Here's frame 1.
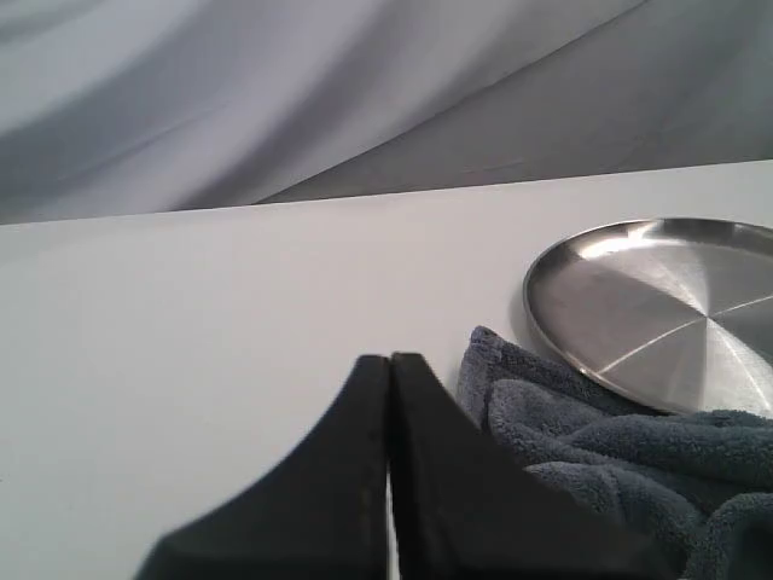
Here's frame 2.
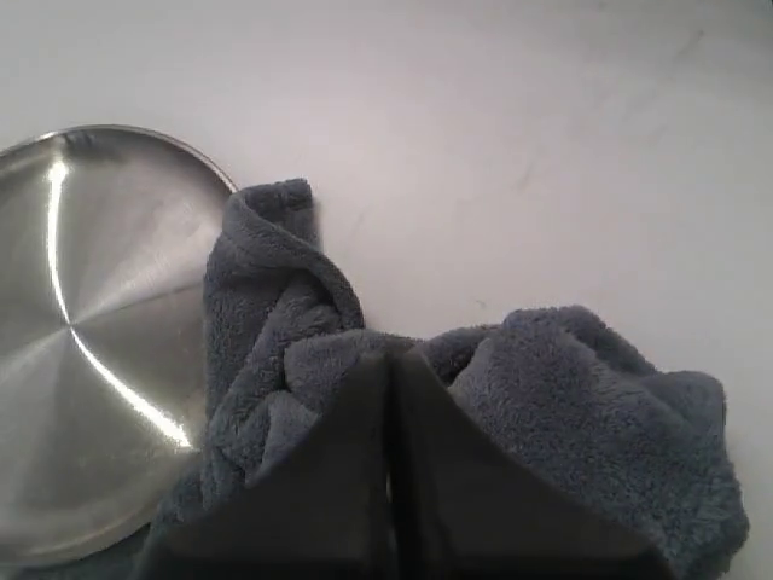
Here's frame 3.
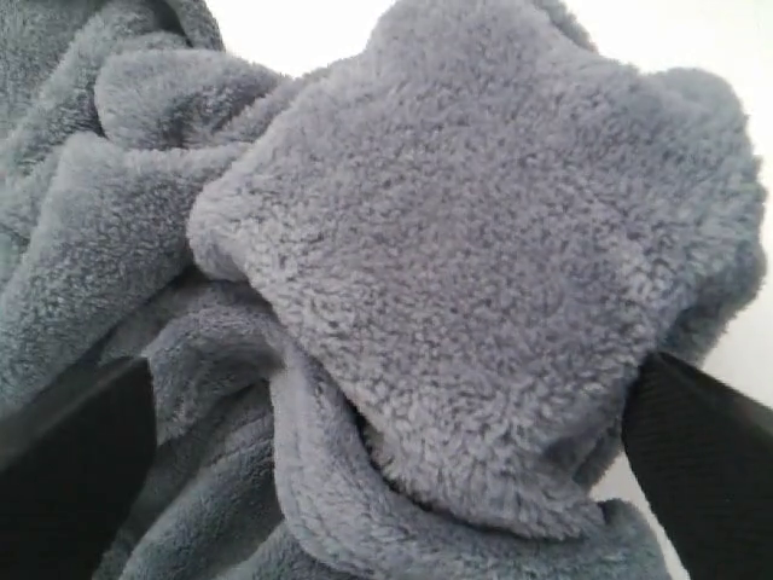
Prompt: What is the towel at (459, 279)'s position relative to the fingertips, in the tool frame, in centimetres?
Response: 1.3 to the right, 2.8 up, 0.6 forward

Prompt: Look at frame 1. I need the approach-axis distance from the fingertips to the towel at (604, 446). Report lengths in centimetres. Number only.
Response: 15.4

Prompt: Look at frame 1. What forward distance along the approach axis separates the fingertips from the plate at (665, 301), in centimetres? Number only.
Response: 30.9

